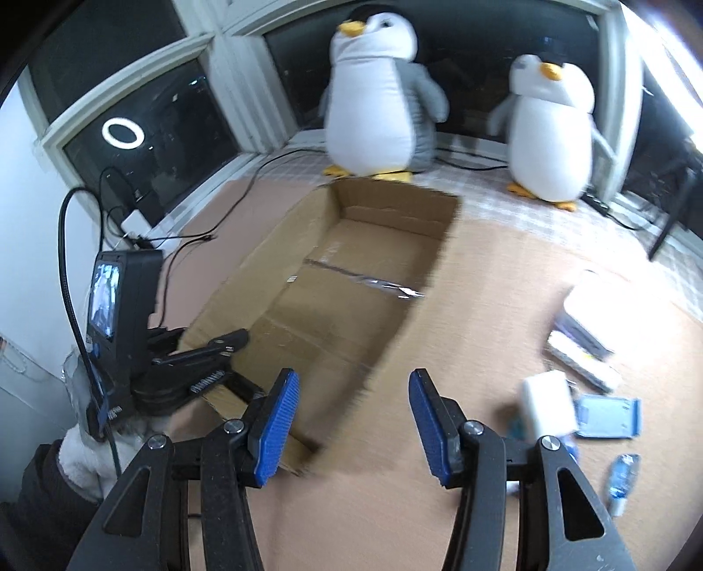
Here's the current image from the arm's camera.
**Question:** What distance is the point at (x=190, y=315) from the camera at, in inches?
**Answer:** About 12.5in from the camera.

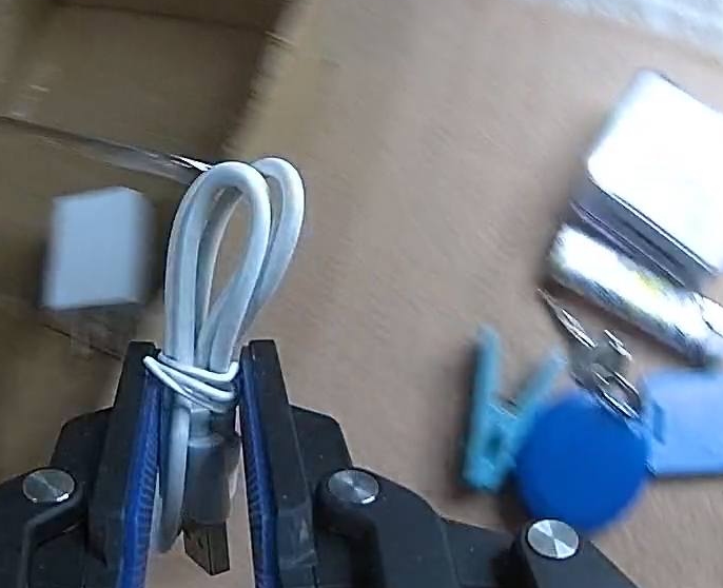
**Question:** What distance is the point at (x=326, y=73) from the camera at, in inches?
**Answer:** About 10.6in from the camera.

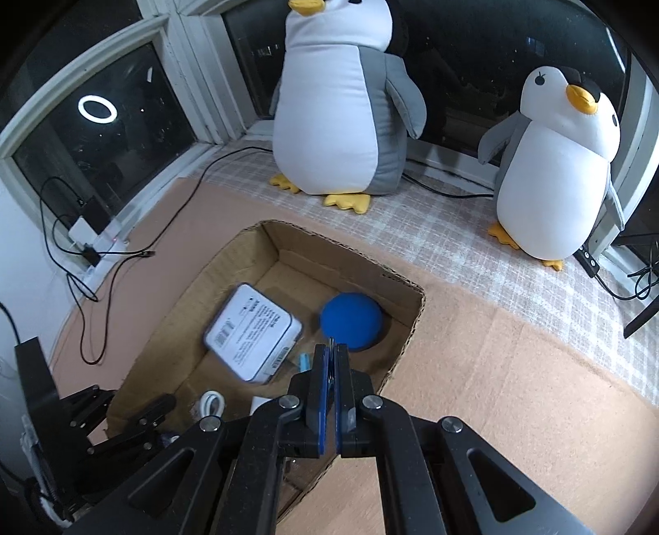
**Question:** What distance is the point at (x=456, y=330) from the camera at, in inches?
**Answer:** About 8.0in from the camera.

